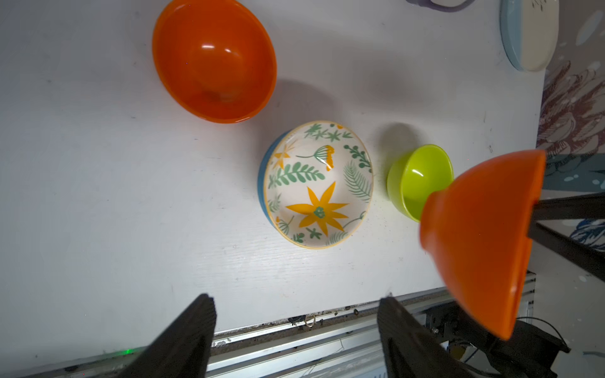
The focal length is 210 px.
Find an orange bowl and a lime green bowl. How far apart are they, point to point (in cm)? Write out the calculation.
Orange bowl: at (215, 62), depth: about 24.0 cm
Lime green bowl: at (421, 174), depth: about 35.0 cm
Difference in the image plane: about 31.7 cm
Depth difference = 35.0 - 24.0 = 11.0 cm
Distance = sqrt(difference in the image plane^2 + depth difference^2) = sqrt(31.7^2 + 11.0^2) = 33.6 cm
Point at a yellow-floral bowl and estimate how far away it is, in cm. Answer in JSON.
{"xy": [316, 183], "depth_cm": 25.9}
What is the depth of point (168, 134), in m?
0.240
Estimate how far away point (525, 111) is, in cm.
50.2
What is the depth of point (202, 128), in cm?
25.2
